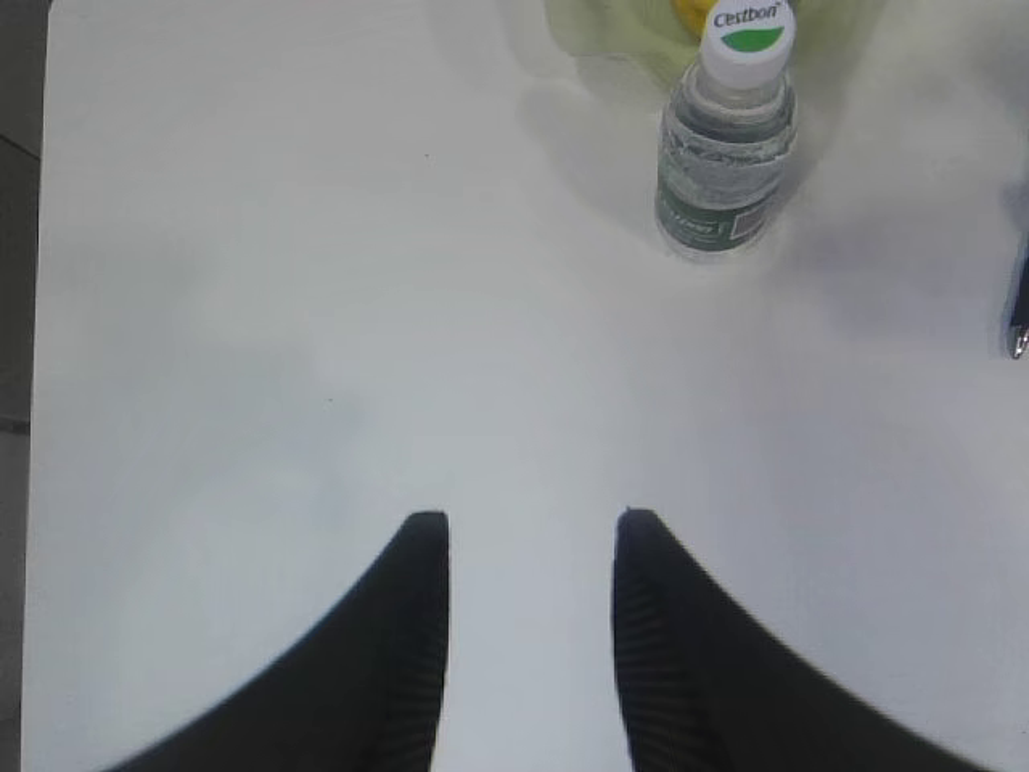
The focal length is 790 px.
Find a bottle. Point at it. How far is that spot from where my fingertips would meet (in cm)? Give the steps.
Where the fingertips would meet: pixel (529, 569), depth ≈ 12.0 cm
Bottle: pixel (730, 113), depth ≈ 31.1 cm
Forward = object depth - fingertip depth = 31.1 - 12.0 = 19.1 cm
Right of the fingertips ≈ 8.2 cm
Down from the fingertips ≈ -12.9 cm
Total distance = sqrt(forward^2 + right^2 + down^2) = sqrt(19.1^2 + 8.2^2 + (-12.9)^2) = 24.5 cm
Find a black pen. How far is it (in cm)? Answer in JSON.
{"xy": [1020, 314], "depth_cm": 40.4}
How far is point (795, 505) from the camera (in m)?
0.407
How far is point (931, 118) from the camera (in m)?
0.444
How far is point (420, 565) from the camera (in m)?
0.098
